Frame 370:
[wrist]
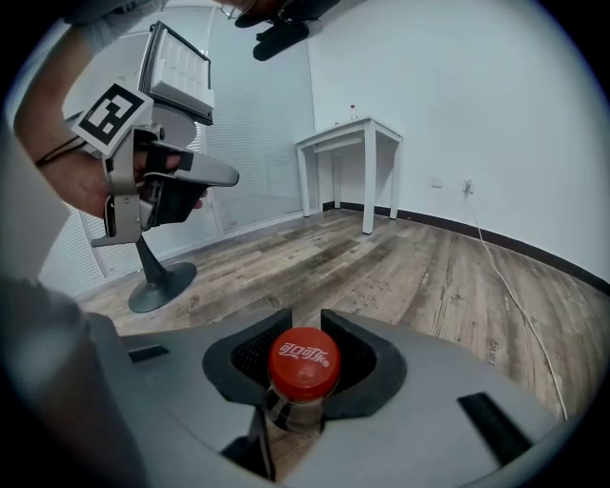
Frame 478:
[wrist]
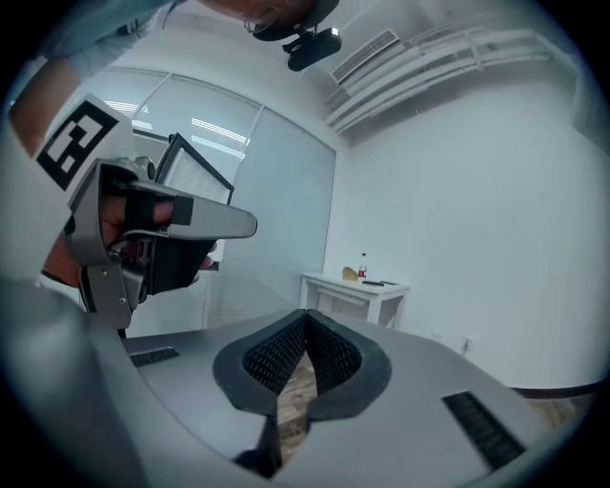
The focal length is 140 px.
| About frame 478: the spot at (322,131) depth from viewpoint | 185 cm |
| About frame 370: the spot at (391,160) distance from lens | 113 cm |
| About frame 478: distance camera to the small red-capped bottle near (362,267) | 113 cm |
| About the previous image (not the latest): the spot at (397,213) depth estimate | 126 cm |
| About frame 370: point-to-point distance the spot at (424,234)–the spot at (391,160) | 74 cm |
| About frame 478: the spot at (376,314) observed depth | 75 cm |
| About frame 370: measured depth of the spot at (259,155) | 113 cm |
